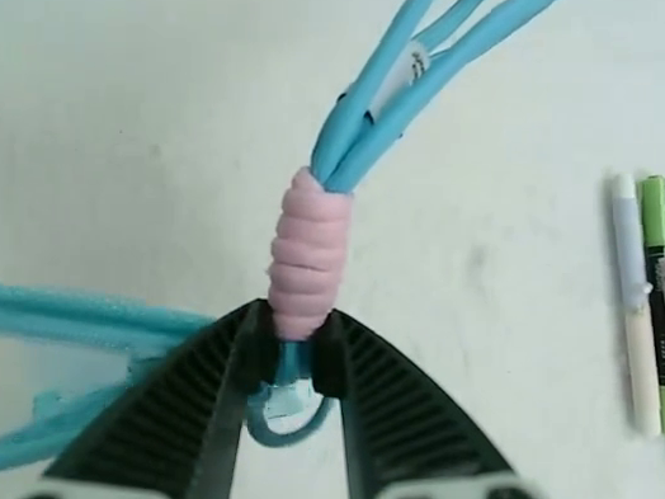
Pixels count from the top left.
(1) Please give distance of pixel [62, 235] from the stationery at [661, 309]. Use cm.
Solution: 33.7 cm.
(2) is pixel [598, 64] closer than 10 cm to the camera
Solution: No.
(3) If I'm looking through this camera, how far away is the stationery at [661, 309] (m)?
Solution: 0.319 m.
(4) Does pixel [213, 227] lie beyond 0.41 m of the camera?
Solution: No.
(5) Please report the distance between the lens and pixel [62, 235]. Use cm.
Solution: 32.5 cm.
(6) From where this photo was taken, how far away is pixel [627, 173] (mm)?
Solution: 330 mm.
